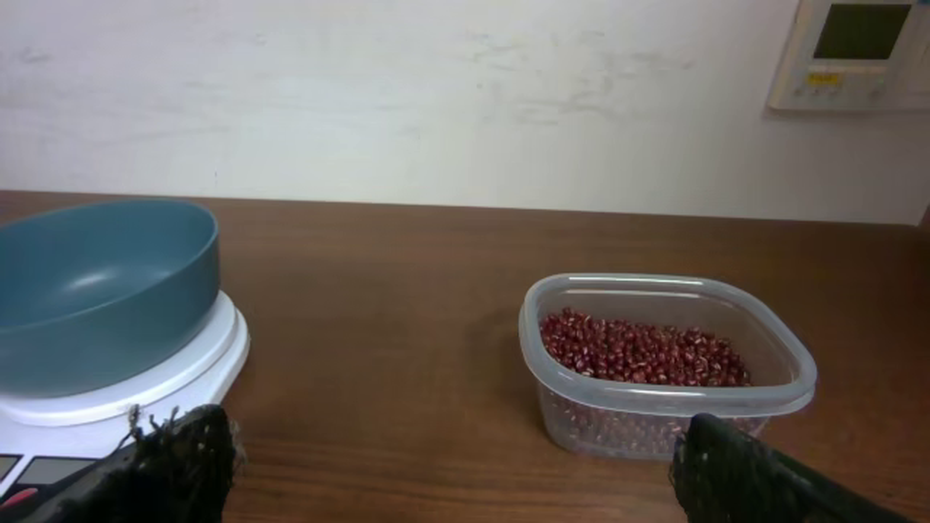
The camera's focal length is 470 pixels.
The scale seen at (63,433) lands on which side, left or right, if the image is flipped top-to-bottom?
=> Left.
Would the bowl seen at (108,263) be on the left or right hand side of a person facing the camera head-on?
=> Right.
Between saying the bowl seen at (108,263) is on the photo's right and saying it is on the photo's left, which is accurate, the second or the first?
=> The second.
